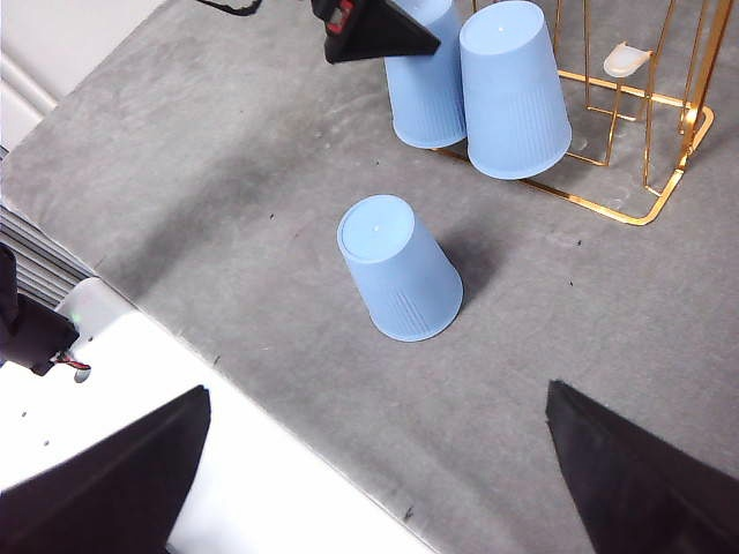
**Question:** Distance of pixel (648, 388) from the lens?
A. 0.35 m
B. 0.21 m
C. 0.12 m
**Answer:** A

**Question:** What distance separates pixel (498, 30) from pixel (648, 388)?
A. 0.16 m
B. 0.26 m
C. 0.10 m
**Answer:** B

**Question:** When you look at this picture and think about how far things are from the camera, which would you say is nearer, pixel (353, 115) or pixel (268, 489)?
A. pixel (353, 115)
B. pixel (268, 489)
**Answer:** B

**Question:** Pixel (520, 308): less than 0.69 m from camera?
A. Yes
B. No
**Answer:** A

